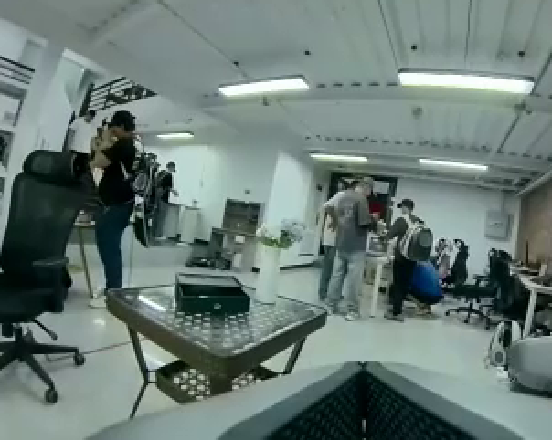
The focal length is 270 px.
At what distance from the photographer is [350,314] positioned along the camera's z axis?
301.5 cm

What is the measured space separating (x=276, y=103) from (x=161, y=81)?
6.249 feet

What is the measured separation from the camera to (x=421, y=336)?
251.7 centimetres

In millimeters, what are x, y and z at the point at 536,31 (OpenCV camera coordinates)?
(1951, -1626, 1326)

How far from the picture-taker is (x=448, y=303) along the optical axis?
3.927 meters

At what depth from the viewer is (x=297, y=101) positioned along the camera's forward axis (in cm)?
368.6

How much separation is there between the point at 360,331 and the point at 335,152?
3.572 meters

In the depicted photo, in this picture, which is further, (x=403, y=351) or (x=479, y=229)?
(x=479, y=229)

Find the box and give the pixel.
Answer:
(209, 291)

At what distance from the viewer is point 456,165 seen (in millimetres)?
3976

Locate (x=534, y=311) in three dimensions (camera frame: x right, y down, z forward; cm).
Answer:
(291.4, 109.0, 215.8)

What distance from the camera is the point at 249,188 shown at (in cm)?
542.7

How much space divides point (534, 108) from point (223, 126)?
213.07 inches

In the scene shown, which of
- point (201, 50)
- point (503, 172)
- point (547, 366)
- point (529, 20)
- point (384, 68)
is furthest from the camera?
point (503, 172)

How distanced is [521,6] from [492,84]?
0.702m

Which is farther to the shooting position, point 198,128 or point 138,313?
point 198,128

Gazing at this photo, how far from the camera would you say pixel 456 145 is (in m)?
4.082

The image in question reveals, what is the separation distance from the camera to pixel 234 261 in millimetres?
5120
